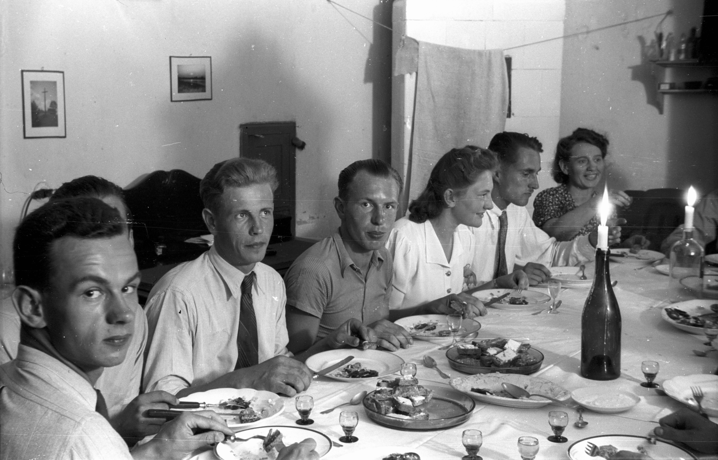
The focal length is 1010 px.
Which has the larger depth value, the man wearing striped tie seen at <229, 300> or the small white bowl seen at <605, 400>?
man wearing striped tie
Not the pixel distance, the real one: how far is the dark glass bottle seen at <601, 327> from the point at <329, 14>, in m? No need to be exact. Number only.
1.1
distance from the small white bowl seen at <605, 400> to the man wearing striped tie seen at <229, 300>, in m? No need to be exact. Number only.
1.0
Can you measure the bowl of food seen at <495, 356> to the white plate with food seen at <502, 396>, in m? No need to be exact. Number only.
0.2
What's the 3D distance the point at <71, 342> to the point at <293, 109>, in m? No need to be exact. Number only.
0.9
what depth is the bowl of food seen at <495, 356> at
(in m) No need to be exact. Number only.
2.5
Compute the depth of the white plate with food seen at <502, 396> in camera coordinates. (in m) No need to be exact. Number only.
2.4
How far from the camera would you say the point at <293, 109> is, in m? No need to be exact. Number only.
2.7
